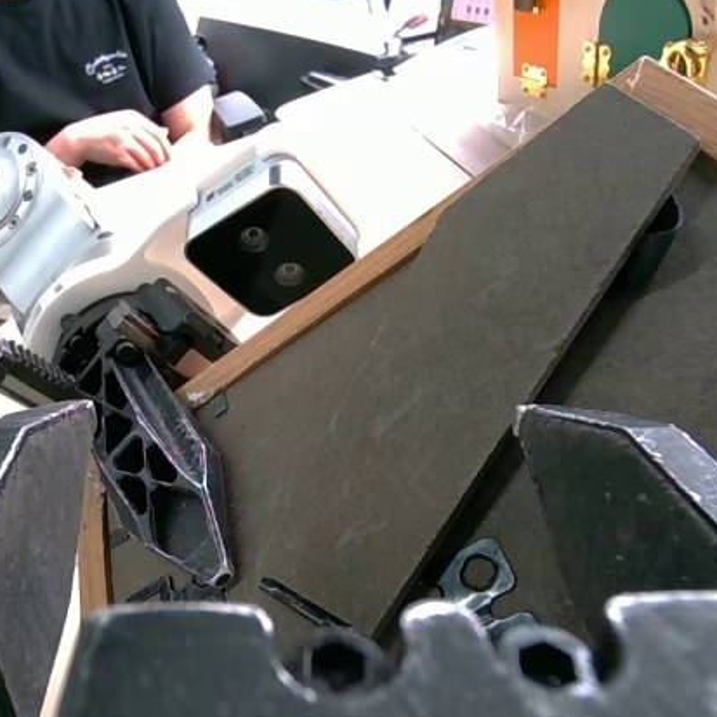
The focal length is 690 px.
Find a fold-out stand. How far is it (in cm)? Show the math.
Position in the image: (460, 342)
Opposite edges: (248, 583), (561, 118)
Apparent size = √((561 - 248)² + (583 - 118)²) = 561 px
Real size ≈ 13.0 cm
Depth = focal length · real size / apparent size = 690 · 13.0 / 561 = 16.0 cm
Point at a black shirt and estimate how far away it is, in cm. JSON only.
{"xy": [44, 65], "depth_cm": 94.4}
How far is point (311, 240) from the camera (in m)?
0.204
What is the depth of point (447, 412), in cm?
13.9
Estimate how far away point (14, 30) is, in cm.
93.2
